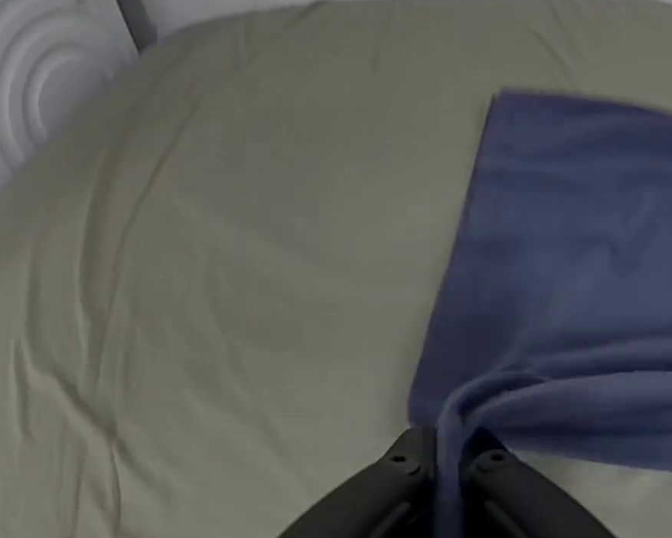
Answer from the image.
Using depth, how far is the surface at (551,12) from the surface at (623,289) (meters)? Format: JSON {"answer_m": 0.513}
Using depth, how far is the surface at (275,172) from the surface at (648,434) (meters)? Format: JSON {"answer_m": 0.336}
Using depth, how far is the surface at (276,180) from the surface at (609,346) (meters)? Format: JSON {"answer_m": 0.283}
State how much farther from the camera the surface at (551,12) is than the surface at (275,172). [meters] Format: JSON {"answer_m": 0.141}
